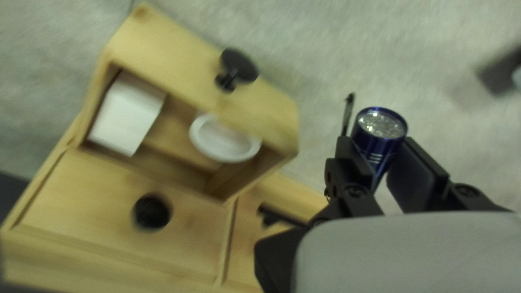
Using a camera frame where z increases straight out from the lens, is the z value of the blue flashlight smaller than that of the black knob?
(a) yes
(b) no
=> a
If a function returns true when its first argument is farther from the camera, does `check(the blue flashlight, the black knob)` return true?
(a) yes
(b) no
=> b
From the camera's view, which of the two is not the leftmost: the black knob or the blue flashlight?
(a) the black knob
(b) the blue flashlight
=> b
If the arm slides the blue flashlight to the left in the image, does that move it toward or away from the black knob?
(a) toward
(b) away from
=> a
